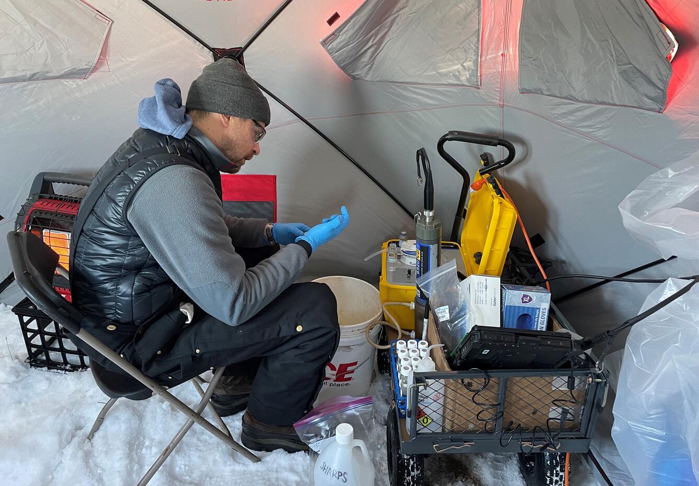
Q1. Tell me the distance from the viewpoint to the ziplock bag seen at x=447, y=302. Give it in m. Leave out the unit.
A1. 2.00

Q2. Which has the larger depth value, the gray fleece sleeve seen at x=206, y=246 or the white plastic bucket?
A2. white plastic bucket

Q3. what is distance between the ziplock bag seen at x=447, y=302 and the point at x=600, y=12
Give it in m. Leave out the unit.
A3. 0.94

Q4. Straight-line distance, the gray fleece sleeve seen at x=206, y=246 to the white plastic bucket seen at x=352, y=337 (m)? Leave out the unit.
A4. 0.60

